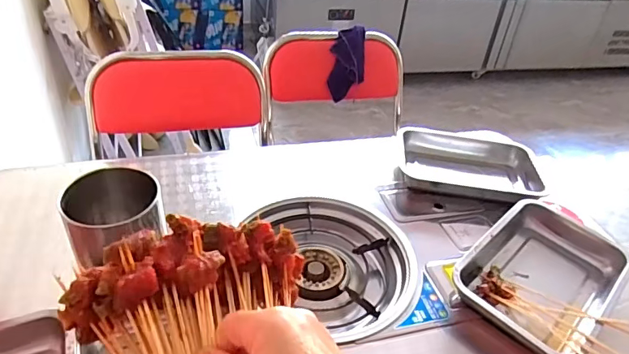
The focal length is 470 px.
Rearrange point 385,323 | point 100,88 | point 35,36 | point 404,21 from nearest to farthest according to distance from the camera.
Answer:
1. point 385,323
2. point 100,88
3. point 35,36
4. point 404,21

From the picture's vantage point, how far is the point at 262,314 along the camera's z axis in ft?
0.89

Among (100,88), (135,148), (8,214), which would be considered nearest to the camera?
(8,214)

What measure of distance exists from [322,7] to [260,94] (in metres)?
1.42

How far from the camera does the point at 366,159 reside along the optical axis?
1.07m

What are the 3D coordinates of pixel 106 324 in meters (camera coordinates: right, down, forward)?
(-0.141, 0.100, 0.322)

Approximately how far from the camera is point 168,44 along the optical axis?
1.78 meters

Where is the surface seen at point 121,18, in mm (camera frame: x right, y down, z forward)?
(-618, -508, 1523)

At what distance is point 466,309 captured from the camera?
76.9 centimetres

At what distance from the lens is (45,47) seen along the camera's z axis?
4.845 ft

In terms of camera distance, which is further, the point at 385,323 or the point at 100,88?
the point at 100,88

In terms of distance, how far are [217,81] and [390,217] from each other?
1.821 feet

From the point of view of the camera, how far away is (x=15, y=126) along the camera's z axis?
111.6 cm

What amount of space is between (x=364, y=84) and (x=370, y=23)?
51.80 inches

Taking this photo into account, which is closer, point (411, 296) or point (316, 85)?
point (411, 296)

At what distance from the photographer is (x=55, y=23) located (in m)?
1.43

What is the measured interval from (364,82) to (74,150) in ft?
3.56

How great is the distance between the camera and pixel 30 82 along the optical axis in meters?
1.14

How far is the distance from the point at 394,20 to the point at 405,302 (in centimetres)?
208.7

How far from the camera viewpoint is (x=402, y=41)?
2.67 m

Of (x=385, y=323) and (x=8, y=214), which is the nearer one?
(x=385, y=323)

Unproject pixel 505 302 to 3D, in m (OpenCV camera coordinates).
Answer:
(0.309, 0.203, 0.753)

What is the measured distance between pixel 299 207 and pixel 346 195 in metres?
0.10
